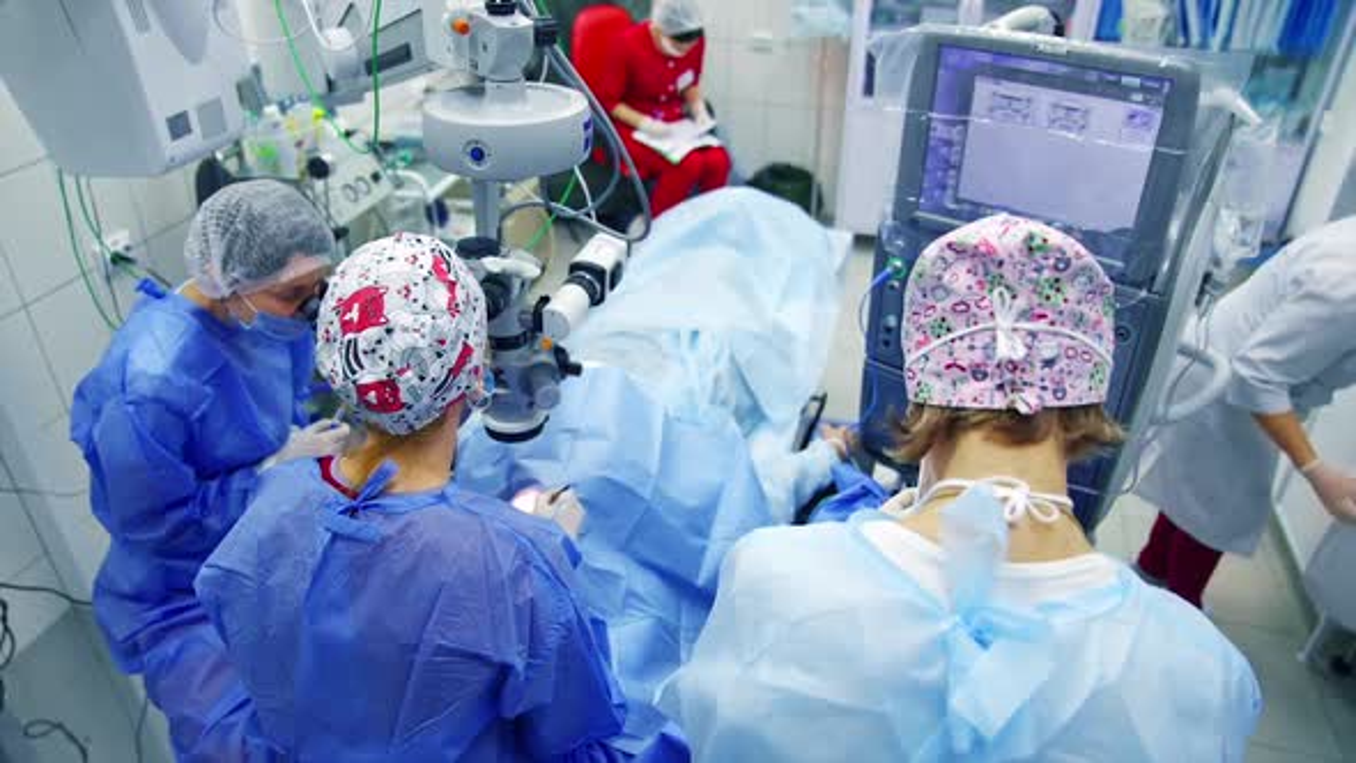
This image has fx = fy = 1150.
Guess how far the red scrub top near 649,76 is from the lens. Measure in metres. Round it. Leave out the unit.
3.51
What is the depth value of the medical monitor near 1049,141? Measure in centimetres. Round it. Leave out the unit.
177
